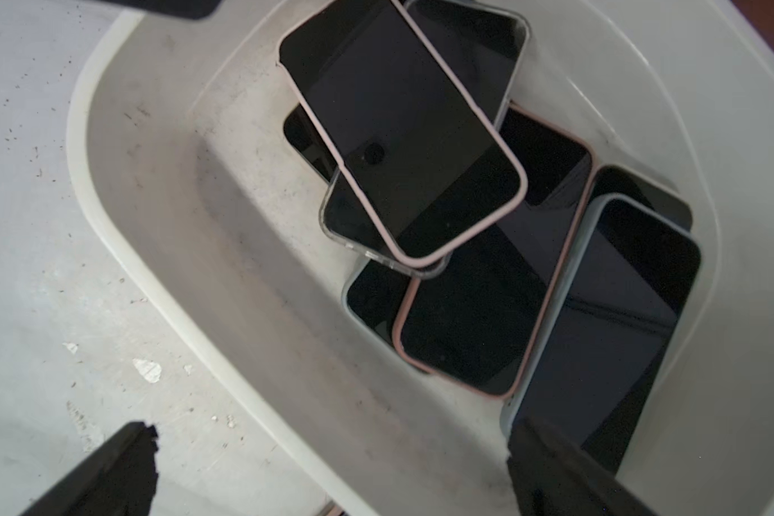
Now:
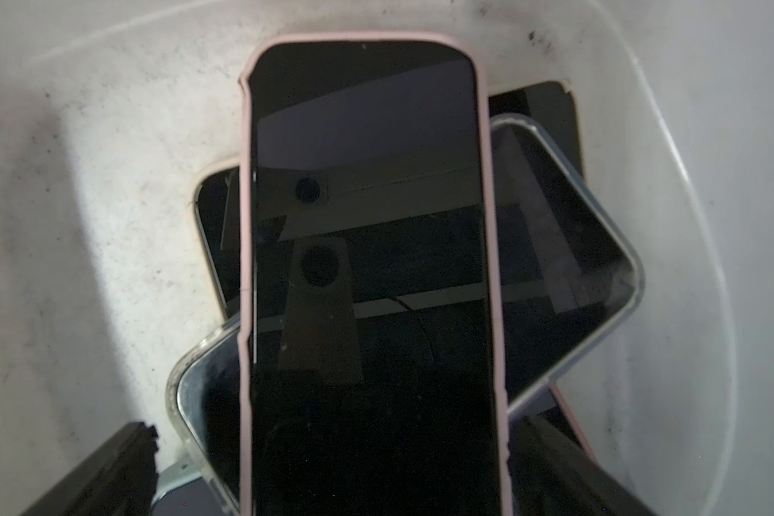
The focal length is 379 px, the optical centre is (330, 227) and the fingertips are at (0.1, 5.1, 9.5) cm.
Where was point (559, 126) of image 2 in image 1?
out of view
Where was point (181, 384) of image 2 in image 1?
[326, 223]
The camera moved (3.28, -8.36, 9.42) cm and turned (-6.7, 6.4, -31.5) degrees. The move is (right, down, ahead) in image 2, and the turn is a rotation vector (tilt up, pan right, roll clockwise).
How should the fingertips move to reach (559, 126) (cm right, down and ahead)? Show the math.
Same point in image 1: out of view, so can't triangulate
Estimated depth ≈ 15.5 cm
Right of the camera ≈ 9.4 cm
Down from the camera ≈ -3.8 cm
Offset = (right, down, depth) - fingertips = (9.4, -3.8, 15.5) - (0.1, 5.1, 9.5) = (9.3, -8.9, 6.0) cm
Between the fingers? no
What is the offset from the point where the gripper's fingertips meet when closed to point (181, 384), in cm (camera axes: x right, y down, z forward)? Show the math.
Same point in image 1: (326, 223)
Lens distortion: small
With the camera's turn undone = (326, 223) rotated by (6.7, -6.4, 31.5) degrees = (300, 167)
Parallax in y = 167 - 384 = -217 px
Pixels from centre = 167 - 227 = -60 px
Depth = (focal length × move down - pixels from centre × move ahead) / parallax = (379 × (-8.36) - (-60) × 9.42) / (-217) = (-3168.44 - (-565.2)) / (-217) = -2603.24 / (-217) = 12.0 cm
Right of the camera ≈ -4.7 cm
Down from the camera ≈ 4.7 cm
Offset = (right, down, depth) - fingertips = (-4.7, 4.7, 12.0) - (0.1, 5.1, 9.5) = (-4.8, -0.4, 2.5) cm
Between the fingers? no
